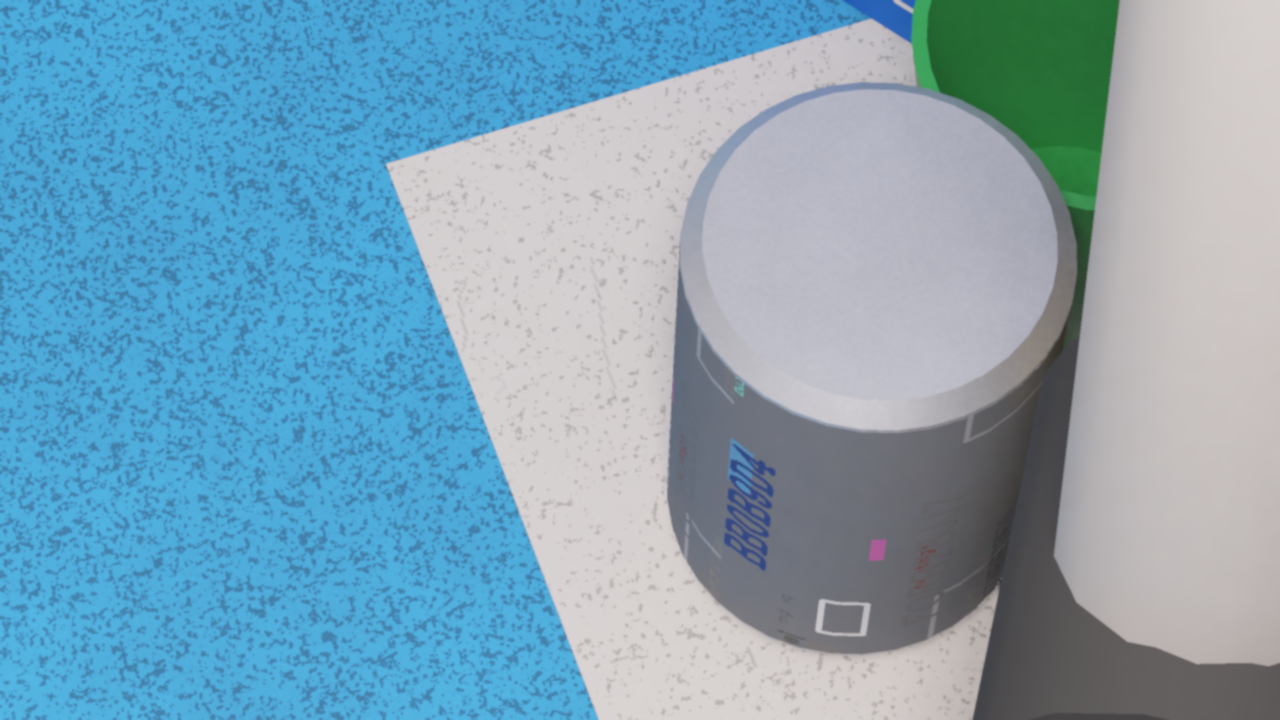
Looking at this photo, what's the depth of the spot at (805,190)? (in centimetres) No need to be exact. 83cm.
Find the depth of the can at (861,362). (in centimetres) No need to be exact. 82cm.
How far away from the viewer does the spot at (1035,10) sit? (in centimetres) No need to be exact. 92cm.
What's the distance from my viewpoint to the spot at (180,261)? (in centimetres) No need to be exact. 95cm.
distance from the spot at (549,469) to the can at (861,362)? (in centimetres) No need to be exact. 13cm.
